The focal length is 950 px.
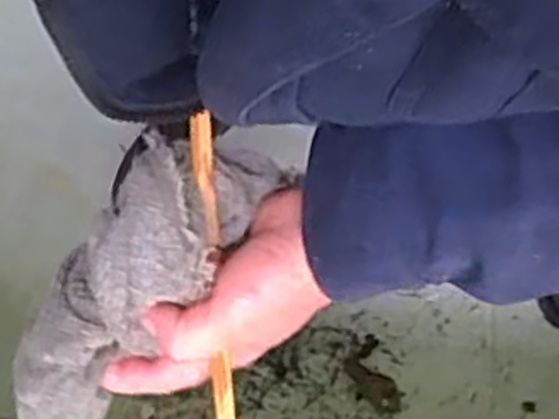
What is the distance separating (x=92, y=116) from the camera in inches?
50.77

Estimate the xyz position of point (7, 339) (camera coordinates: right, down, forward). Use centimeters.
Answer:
(-35.3, 16.9, 124.0)

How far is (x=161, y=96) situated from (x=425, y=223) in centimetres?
12.3

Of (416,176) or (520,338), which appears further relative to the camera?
(520,338)

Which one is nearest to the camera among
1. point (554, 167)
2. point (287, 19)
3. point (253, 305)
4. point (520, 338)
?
point (287, 19)

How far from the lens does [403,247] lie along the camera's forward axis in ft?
1.342

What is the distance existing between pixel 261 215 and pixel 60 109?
35.08 inches

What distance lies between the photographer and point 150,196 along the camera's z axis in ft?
1.400

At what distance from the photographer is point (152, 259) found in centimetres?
41.5

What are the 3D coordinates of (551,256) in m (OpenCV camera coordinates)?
(0.114, 0.020, 0.401)

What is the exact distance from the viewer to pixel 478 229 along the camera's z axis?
1.308 ft

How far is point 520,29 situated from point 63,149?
110.5cm

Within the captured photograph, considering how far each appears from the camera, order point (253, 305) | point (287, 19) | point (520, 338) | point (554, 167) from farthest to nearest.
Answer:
point (520, 338) → point (253, 305) → point (554, 167) → point (287, 19)

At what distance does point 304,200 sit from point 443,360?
838 millimetres

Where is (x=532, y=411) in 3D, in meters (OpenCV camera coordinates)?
(0.318, 0.253, 1.209)

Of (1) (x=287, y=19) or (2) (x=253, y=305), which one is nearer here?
(1) (x=287, y=19)

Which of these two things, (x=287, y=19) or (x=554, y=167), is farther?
(x=554, y=167)

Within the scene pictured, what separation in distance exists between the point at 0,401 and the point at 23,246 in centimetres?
19.9

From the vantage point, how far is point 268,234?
43.6 centimetres

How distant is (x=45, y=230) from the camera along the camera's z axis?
1.262 metres

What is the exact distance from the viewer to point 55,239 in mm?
1261

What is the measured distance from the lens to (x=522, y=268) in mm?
407

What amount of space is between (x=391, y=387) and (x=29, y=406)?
0.806m
